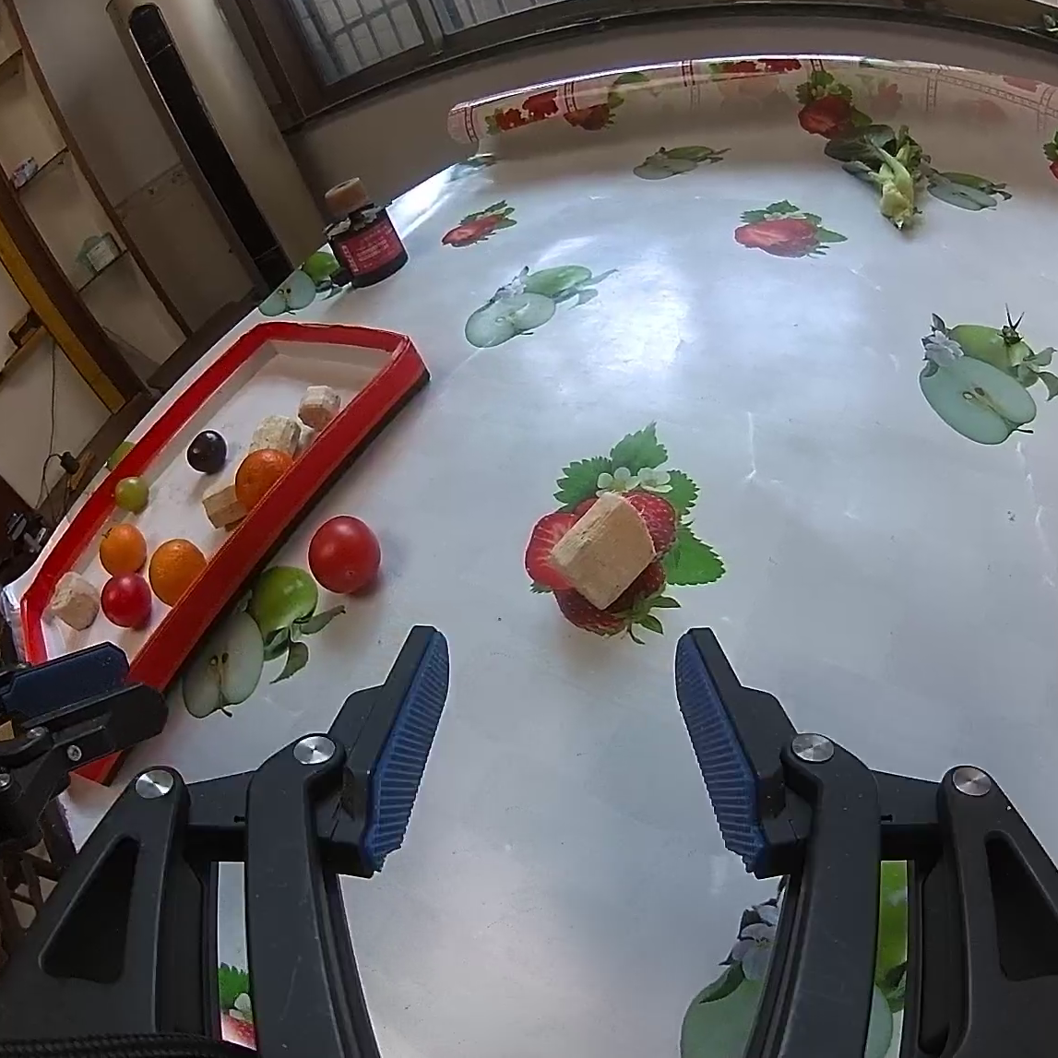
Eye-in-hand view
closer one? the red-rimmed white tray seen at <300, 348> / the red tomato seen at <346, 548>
red tomato
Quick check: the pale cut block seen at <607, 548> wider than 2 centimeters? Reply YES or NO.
YES
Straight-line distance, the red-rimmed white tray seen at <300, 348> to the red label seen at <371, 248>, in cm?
11.3
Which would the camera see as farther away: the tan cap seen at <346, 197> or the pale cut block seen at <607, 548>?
tan cap
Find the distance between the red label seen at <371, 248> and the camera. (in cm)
43.2
